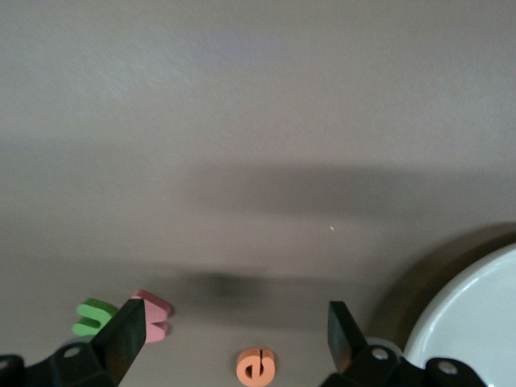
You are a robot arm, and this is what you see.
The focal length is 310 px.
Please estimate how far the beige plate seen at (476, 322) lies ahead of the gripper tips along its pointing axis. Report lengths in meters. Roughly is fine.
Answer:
0.03
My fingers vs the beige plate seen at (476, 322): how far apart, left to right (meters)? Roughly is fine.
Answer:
right by 0.15
